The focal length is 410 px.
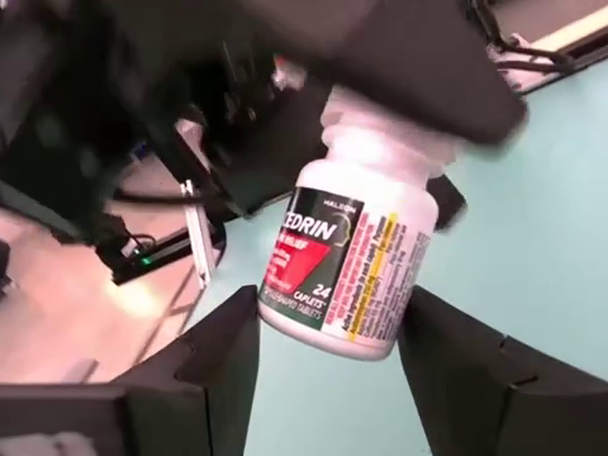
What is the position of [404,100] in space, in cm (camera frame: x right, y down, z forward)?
(1.8, -2.3, 7.7)

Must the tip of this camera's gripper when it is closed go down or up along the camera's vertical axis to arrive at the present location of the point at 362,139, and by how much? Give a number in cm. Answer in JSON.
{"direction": "up", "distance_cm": 3.9}

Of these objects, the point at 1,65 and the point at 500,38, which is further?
the point at 500,38

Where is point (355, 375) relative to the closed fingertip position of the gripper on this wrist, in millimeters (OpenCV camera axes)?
(30, 82, 175)

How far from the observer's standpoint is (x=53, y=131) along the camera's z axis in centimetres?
11.0

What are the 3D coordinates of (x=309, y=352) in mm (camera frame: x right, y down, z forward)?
(4, 99, 325)

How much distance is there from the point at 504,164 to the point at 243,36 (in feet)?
1.160

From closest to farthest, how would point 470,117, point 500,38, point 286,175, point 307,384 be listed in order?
1. point 470,117
2. point 286,175
3. point 307,384
4. point 500,38

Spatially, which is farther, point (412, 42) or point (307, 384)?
point (307, 384)

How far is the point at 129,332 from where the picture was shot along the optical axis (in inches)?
98.83

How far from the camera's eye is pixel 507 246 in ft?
0.993

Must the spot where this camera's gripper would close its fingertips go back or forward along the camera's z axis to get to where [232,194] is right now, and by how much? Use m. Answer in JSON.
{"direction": "forward", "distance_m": 0.050}

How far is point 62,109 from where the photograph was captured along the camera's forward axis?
0.362ft

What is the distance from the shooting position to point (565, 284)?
0.255 metres

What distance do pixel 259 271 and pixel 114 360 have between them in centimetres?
225.3

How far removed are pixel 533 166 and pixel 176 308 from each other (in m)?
2.411

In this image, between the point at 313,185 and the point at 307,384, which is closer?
the point at 313,185

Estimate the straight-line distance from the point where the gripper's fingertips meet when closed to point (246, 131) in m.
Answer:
0.069

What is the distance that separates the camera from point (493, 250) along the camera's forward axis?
1.010 ft

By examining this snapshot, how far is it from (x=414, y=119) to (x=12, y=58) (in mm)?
98

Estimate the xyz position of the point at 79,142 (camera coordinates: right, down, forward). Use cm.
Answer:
(-6.6, -2.5, 11.7)

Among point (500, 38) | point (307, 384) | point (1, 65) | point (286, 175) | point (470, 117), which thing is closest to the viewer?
point (470, 117)

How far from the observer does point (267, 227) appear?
1.774ft

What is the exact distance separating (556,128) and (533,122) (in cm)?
2.9

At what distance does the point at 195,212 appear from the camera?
21.89 inches

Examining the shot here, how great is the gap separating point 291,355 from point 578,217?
9.10 inches

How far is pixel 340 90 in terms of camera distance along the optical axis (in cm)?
8.3
